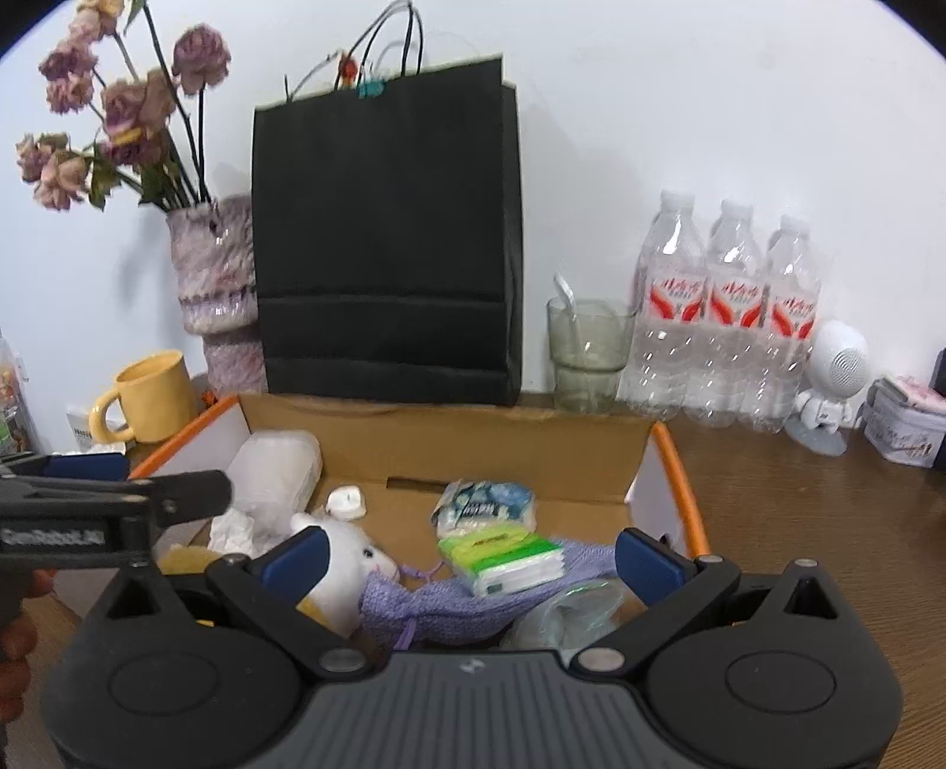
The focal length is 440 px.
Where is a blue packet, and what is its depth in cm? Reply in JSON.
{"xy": [487, 503], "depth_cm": 28.5}
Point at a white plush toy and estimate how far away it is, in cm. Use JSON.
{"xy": [349, 561], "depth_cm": 21.5}
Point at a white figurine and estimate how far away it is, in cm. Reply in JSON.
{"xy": [831, 385], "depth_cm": 34.0}
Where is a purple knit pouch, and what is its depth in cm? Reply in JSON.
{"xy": [449, 609], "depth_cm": 17.5}
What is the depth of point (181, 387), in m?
0.415
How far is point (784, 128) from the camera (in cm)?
28.3
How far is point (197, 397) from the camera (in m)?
0.489
